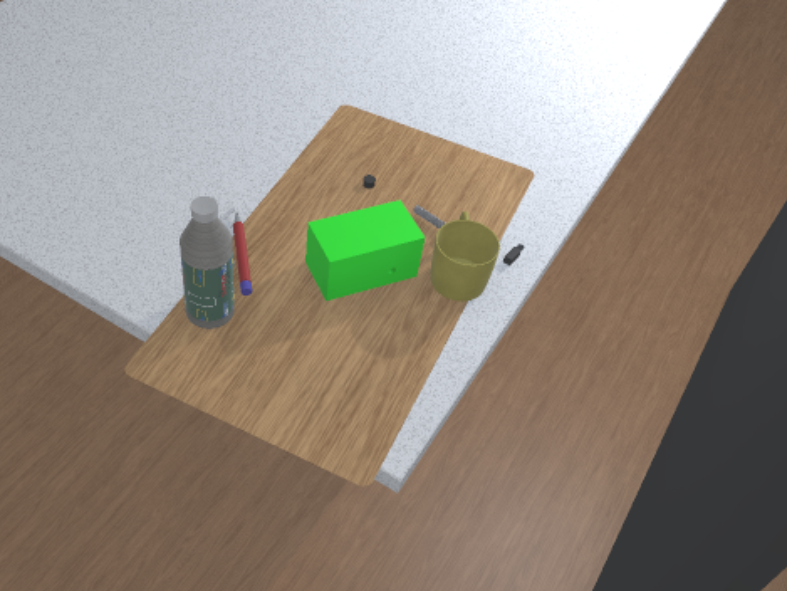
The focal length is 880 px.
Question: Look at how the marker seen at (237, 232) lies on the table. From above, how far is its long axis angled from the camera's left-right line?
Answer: Approximately 78°.

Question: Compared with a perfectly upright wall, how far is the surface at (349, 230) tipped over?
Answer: Approximately 90°.

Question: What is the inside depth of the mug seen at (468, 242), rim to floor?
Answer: Approximately 3 inches.

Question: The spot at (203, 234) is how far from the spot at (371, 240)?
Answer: Approximately 9 inches.

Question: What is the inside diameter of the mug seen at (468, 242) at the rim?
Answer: Approximately 3 inches.

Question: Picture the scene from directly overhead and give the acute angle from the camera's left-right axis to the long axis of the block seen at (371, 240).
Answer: Approximately 25°.

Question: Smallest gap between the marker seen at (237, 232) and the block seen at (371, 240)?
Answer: Approximately 3 inches.

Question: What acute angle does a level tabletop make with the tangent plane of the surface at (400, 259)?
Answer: Approximately 89°.

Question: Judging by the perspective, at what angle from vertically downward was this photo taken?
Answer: Approximately 42°.

